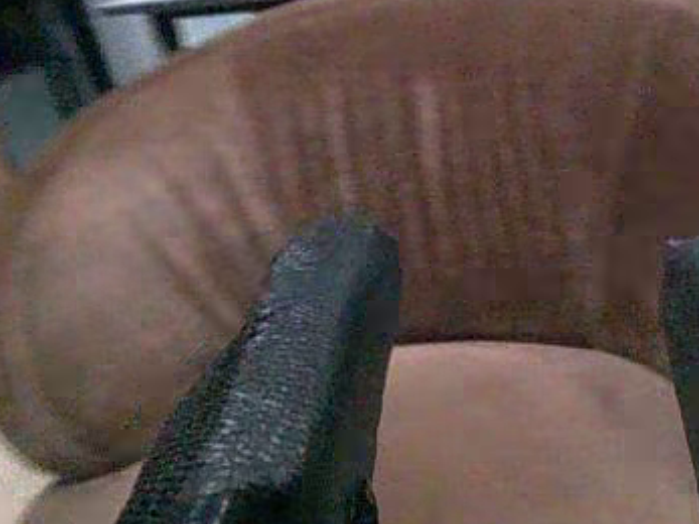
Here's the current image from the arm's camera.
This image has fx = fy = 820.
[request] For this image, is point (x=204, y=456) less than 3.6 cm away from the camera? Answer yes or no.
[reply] no
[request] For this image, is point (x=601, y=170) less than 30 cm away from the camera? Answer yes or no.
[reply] no
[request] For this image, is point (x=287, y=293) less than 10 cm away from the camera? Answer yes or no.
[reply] yes
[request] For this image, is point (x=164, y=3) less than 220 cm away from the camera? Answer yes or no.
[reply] yes
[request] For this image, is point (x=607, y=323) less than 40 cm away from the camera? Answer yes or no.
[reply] no
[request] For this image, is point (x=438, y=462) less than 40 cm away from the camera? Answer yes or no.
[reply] no
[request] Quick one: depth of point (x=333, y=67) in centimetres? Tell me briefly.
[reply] Roughly 85 cm.
